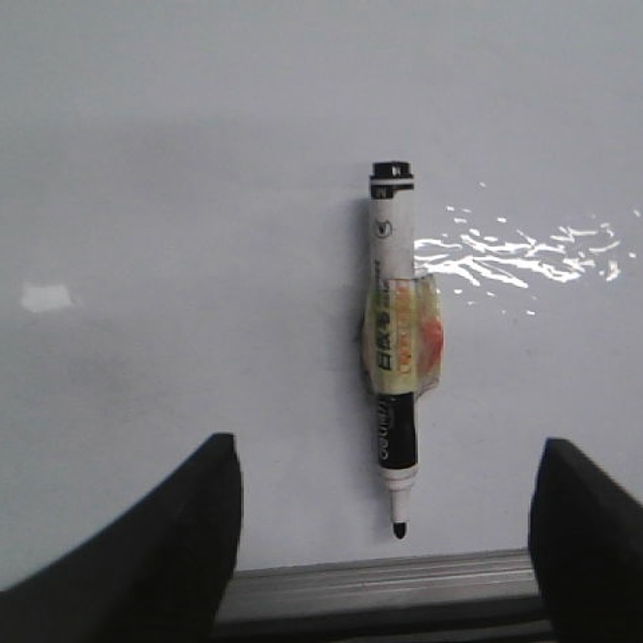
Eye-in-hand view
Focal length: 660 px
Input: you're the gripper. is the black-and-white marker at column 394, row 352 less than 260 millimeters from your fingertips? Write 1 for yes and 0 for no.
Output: 1
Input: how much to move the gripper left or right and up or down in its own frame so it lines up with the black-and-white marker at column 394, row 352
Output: right: 3 millimeters, then down: 27 millimeters
